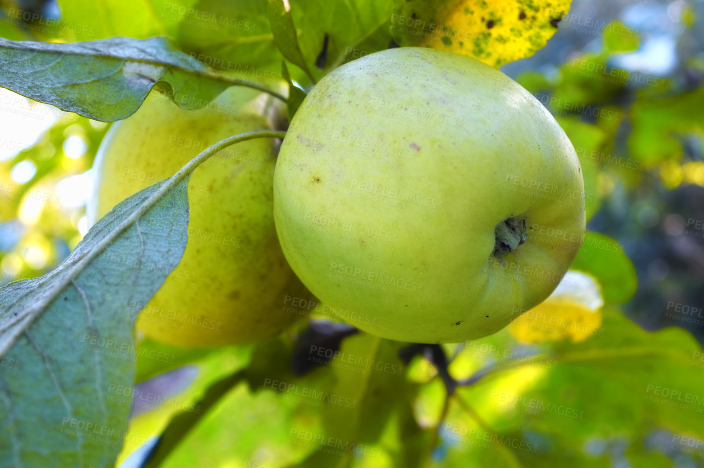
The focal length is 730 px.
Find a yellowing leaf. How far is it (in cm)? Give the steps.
Location: (563, 313)
Edge pixels: (516, 338), (600, 292)
Span in the image = √((600 − 516)² + (338 − 292)²) = 96 px
True span ≈ 3.3 cm
Distance from the camera = focal length × true span / span in the image = 730 × 3.3 / 96 = 25.1 cm
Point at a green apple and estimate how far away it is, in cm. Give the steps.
Location: (428, 196)
Edge pixels: (284, 139), (576, 253)
Span in the image = √((576 − 284)² + (253 − 139)²) = 313 px
True span ≈ 6.9 cm
Distance from the camera = focal length × true span / span in the image = 730 × 6.9 / 313 = 16.1 cm
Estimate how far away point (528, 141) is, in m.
0.159
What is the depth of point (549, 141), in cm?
16.2
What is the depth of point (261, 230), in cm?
19.3
